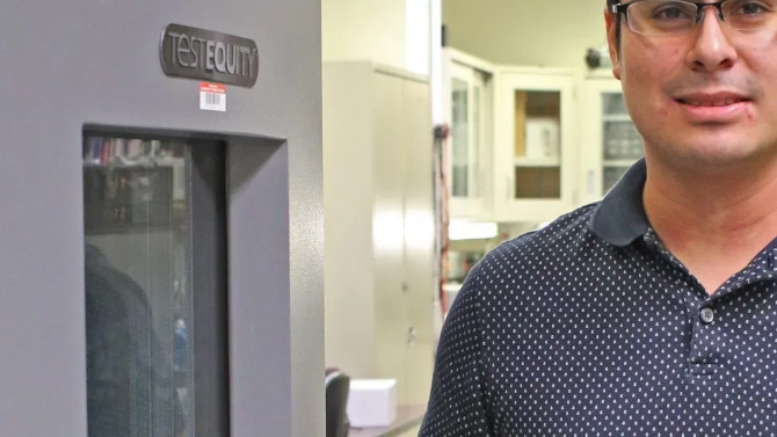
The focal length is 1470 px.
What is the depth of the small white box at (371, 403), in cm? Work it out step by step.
Edges: (347, 403), (397, 403)
Physical span ≈ 15.7 cm
Span in the image = 397 - 347 = 50 px
Depth = focal length × physical span / span in the image = 1470 × 15.7 / 50 = 461.6 cm
